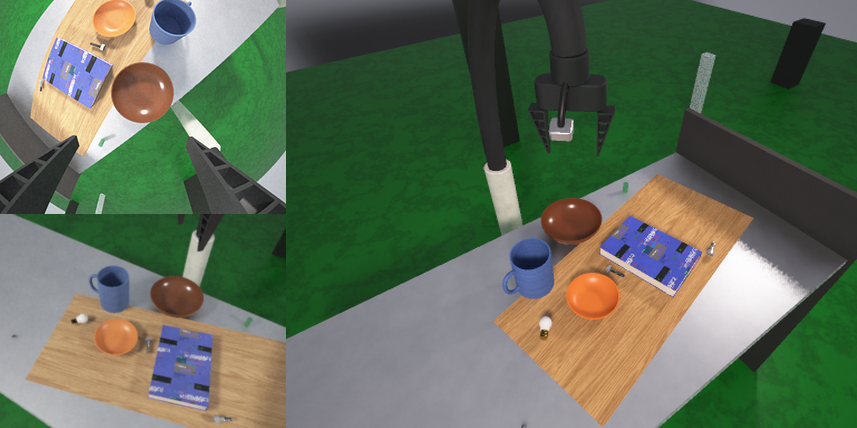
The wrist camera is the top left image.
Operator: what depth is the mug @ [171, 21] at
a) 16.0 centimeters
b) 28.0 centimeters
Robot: b
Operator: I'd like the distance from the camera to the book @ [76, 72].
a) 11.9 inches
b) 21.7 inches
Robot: a
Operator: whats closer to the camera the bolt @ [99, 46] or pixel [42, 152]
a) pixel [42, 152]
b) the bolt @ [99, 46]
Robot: b
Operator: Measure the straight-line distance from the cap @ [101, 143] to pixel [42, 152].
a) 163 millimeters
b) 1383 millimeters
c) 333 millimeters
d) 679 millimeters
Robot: c
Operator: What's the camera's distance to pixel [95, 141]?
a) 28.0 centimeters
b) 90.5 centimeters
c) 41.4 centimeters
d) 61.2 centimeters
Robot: c
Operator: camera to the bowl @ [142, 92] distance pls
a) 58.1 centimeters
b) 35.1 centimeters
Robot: b
